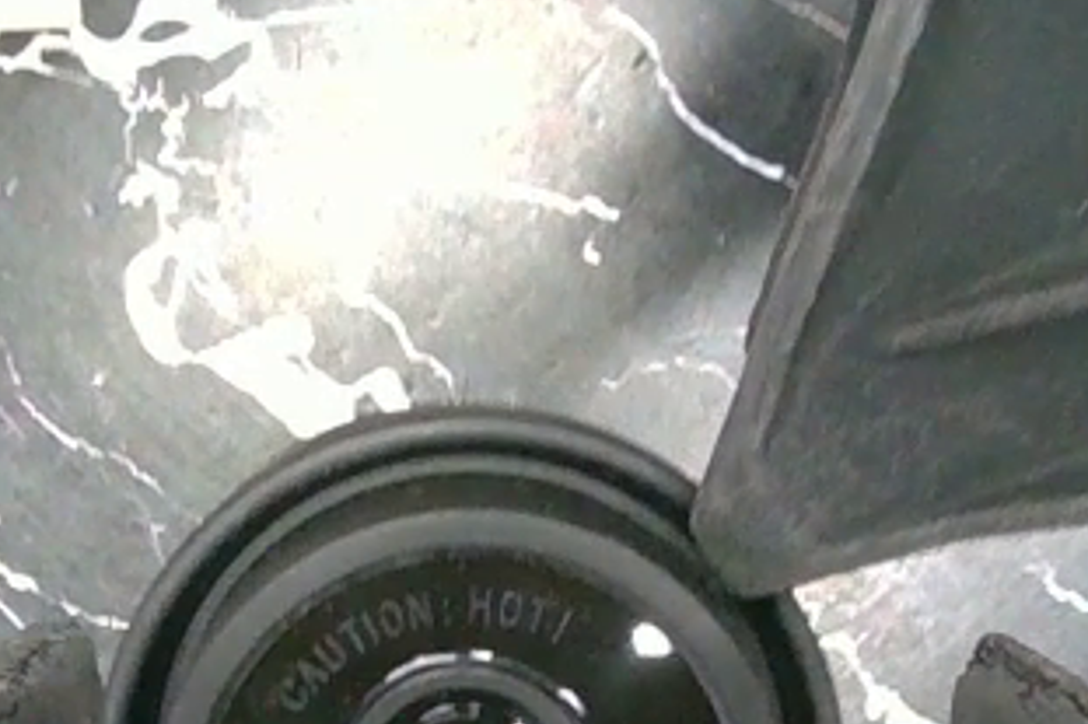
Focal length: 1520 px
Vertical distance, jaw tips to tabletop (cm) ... 13.7
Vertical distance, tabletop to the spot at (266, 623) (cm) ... 12.2
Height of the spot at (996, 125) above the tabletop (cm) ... 15.4
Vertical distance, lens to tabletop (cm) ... 28.4
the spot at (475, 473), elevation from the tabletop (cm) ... 11.6
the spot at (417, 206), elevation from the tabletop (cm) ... 0.0
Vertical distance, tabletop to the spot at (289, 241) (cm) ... 0.0
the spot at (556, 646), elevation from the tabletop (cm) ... 12.1
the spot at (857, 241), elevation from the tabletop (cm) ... 14.5
